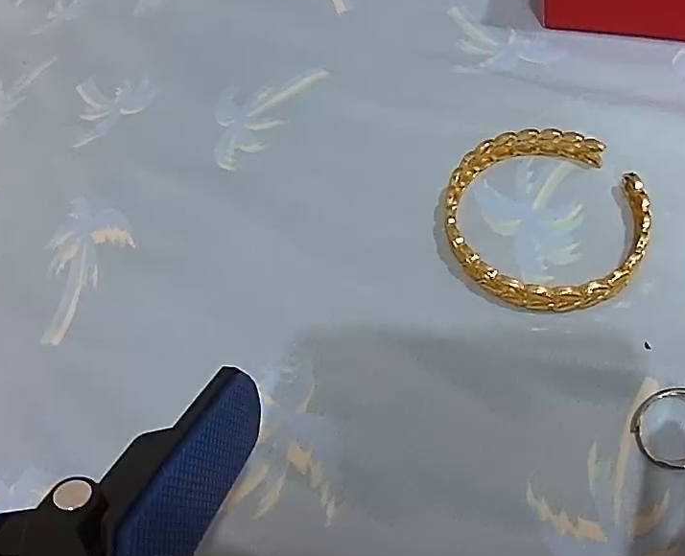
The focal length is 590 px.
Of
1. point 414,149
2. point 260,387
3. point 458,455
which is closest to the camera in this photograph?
point 458,455

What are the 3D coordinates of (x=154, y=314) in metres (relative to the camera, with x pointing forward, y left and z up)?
(0.175, 0.058, -0.012)

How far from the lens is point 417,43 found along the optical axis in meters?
0.210

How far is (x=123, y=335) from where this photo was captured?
0.572 ft

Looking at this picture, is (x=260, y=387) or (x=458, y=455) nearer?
(x=458, y=455)

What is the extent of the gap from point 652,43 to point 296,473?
0.621 ft

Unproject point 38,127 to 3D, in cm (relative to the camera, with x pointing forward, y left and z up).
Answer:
(24.3, 14.5, 6.2)

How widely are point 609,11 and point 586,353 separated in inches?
5.10

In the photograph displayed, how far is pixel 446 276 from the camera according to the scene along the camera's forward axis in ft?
0.516

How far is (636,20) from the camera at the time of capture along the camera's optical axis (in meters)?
0.180

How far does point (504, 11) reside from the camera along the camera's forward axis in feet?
0.690

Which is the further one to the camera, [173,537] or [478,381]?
[478,381]

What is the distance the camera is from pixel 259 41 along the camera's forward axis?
0.766ft

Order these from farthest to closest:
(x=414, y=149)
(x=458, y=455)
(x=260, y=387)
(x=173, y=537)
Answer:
(x=414, y=149)
(x=260, y=387)
(x=458, y=455)
(x=173, y=537)

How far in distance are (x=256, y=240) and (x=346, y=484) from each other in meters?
0.078

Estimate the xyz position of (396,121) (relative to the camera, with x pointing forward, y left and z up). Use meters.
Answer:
(0.191, -0.017, 0.052)

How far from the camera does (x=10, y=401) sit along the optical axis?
0.566 feet

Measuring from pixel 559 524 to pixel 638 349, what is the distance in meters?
0.048

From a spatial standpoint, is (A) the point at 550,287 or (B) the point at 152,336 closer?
(A) the point at 550,287

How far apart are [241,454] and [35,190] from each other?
16.5cm

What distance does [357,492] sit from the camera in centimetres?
13.5

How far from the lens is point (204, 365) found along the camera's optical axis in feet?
0.533
